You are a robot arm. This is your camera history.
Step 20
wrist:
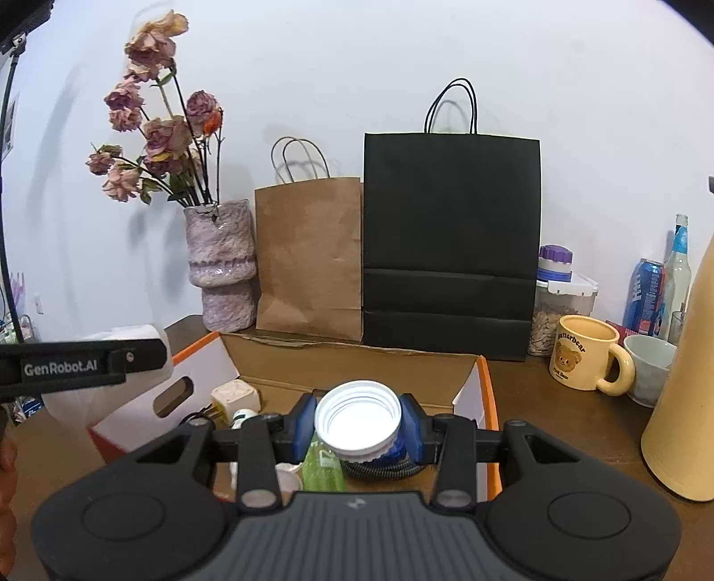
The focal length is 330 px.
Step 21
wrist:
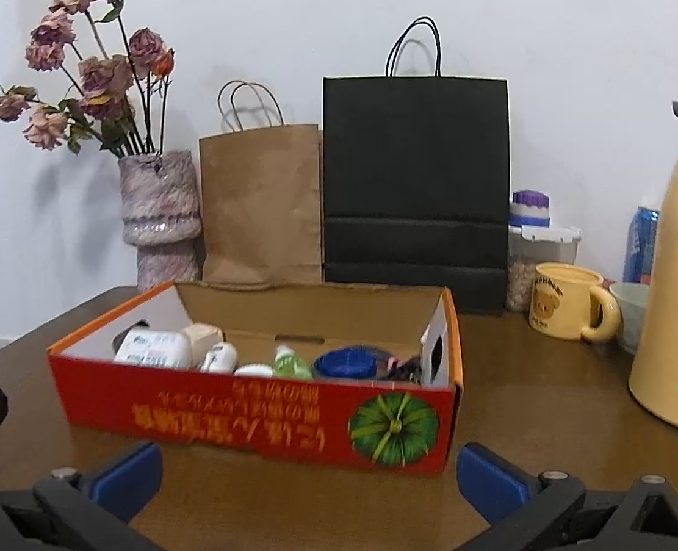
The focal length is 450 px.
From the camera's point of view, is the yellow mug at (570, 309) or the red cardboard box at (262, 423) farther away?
The yellow mug
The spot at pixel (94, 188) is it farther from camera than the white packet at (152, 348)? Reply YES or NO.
YES
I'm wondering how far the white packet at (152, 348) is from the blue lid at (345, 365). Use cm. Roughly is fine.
18 centimeters
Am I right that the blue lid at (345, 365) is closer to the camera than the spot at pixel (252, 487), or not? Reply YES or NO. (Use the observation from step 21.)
NO
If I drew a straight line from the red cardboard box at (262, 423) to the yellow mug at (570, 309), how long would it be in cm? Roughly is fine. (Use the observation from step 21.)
41 centimeters
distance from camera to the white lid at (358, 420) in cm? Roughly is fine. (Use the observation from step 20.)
13 centimeters
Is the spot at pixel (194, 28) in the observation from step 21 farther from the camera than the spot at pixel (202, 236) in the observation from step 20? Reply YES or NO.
YES
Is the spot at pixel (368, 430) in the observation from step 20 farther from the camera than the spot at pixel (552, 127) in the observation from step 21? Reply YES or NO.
NO
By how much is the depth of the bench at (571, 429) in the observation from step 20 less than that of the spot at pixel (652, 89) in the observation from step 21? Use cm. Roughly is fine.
28 centimeters
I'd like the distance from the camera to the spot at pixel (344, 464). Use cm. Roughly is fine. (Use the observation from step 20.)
27 centimeters
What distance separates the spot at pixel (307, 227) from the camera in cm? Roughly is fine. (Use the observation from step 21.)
68 centimeters
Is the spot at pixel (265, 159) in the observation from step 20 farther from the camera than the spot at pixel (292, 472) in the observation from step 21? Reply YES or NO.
YES
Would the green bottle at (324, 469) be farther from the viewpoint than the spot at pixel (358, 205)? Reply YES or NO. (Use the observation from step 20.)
NO
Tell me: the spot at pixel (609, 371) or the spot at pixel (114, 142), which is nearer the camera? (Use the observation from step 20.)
The spot at pixel (609, 371)
